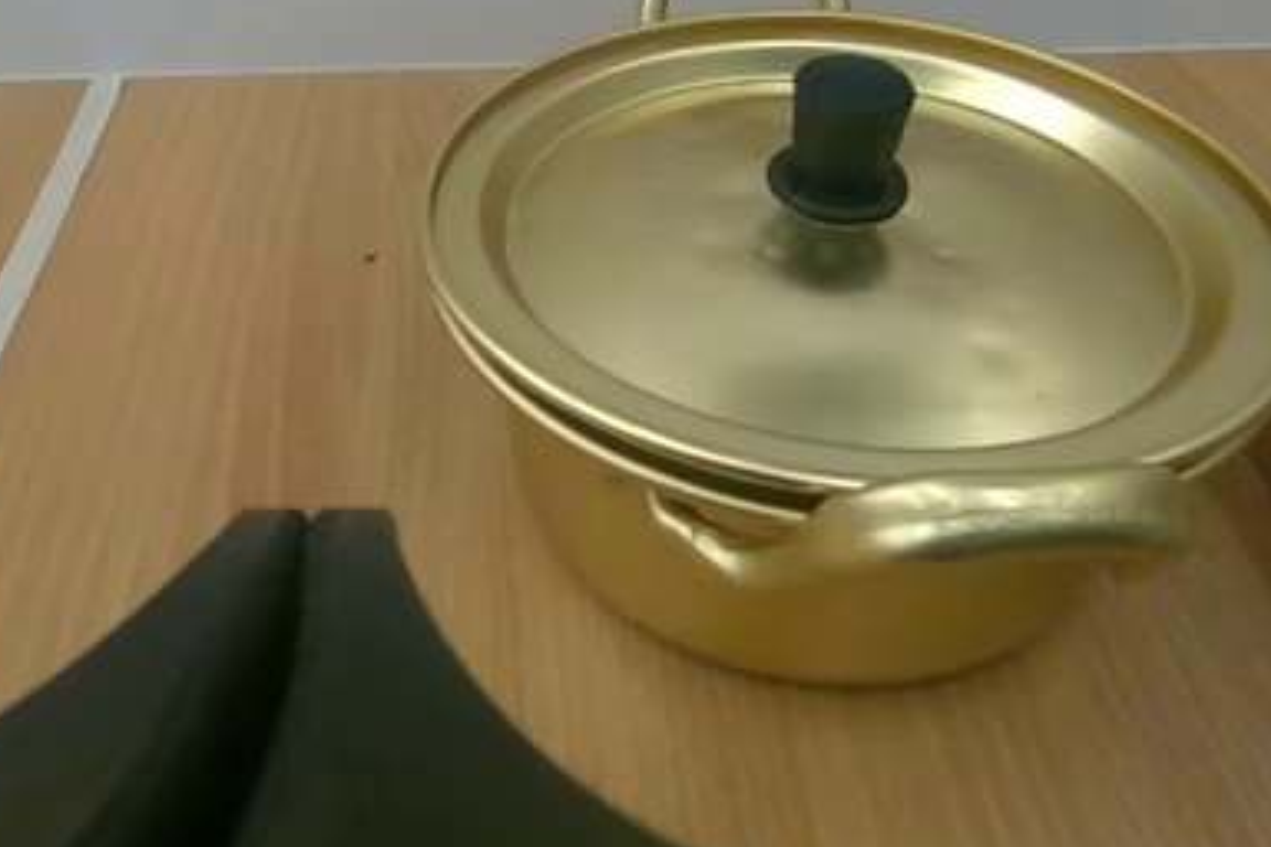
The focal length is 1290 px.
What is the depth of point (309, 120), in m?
0.45
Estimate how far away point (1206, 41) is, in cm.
45.9
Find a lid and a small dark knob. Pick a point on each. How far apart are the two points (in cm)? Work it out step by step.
Lid: at (776, 259), depth ~ 24.4 cm
Small dark knob: at (835, 177), depth ~ 25.0 cm
Difference across the image ~ 2.1 cm
Depth difference = 25.0 - 24.4 = 0.6 cm
Total distance = sqrt(difference across the image**2 + depth difference**2) = sqrt(2.1**2 + 0.6**2) = 2.2 cm
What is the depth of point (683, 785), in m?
0.24
